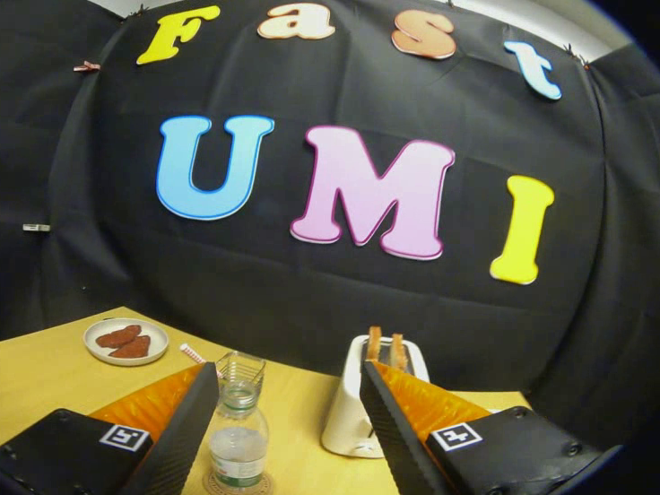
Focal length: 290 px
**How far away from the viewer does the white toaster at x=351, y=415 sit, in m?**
Looks like 0.316 meters.

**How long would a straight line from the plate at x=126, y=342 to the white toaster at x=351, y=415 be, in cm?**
Looks like 51.4 centimeters.

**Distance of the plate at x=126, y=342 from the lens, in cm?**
It's 50.6 centimeters away.

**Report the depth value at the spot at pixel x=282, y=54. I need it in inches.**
Roughly 25.1 inches.

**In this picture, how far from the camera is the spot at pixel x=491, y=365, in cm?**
The depth is 65.0 centimeters.

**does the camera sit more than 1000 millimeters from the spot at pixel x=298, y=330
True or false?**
False

